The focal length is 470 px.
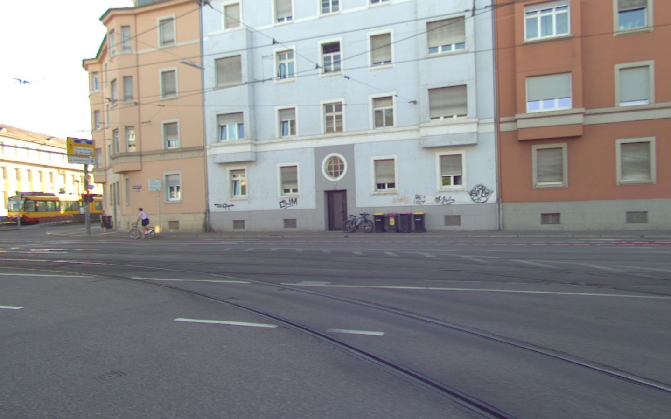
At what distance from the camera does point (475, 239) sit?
22.1 metres

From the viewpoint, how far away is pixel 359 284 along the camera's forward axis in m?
8.83

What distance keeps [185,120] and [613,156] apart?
2488 centimetres

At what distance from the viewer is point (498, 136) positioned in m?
23.4

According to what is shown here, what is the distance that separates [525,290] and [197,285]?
6145 mm

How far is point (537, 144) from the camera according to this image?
74.3 ft

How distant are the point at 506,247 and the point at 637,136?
10.3 m

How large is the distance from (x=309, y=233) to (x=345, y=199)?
2913 mm

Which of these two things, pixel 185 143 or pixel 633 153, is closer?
pixel 633 153

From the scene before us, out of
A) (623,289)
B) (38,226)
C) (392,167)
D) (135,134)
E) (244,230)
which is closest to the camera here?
(623,289)

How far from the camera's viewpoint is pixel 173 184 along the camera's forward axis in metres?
31.5

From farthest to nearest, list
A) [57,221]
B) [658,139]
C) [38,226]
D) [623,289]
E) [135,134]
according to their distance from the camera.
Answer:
[57,221], [38,226], [135,134], [658,139], [623,289]

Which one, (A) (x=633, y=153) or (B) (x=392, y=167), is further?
(B) (x=392, y=167)

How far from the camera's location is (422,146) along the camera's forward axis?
24192mm

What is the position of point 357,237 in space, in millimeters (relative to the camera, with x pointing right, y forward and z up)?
(1184, 24878, -1436)

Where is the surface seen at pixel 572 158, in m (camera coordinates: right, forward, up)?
(11.35, 22.08, 2.36)

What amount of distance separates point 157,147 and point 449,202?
65.2ft

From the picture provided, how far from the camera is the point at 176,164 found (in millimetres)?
31164

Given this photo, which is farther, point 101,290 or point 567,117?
point 567,117

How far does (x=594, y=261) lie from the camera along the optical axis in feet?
35.5

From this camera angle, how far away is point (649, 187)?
2086 cm

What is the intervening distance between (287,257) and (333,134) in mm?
13880

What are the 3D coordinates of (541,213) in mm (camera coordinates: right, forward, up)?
(10088, 22646, -207)
